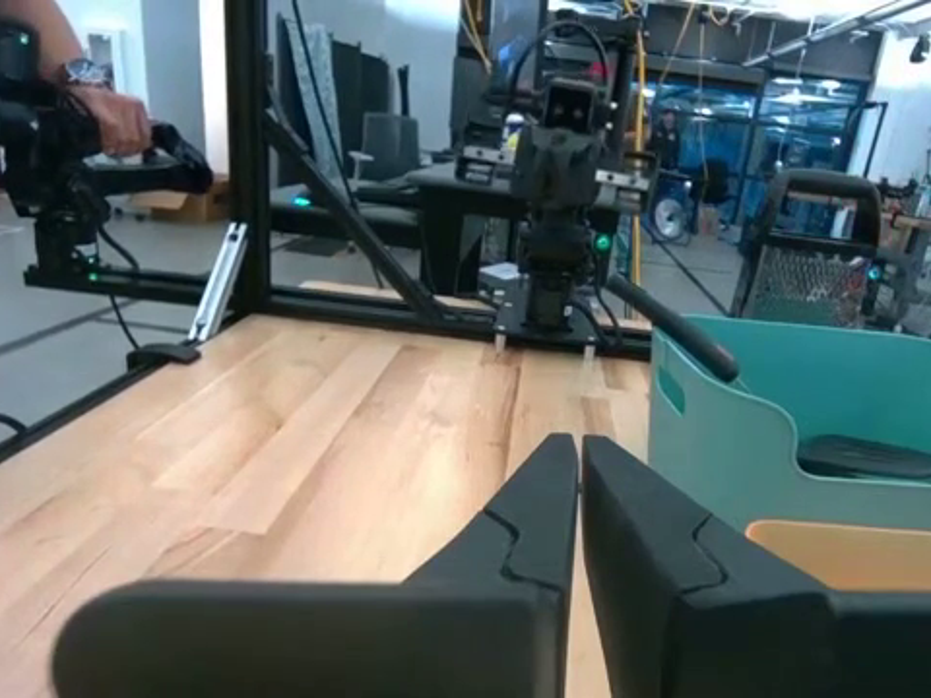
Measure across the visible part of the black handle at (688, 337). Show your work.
True span ≈ 11.7 cm
Edge pixels: (614, 276), (735, 375)
Span in pixels = √((735 - 614)² + (375 - 276)²) = 156 px
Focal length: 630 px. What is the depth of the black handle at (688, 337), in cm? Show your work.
Distance from the camera = focal length × true span / span in pixels = 630 × 11.7 / 156 = 47.2 cm
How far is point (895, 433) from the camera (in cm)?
52.2
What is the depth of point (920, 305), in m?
5.058
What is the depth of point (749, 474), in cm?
36.9
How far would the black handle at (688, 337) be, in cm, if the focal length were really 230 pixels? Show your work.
Distance from the camera = focal length × true span / span in pixels = 230 × 11.7 / 156 = 17.2 cm
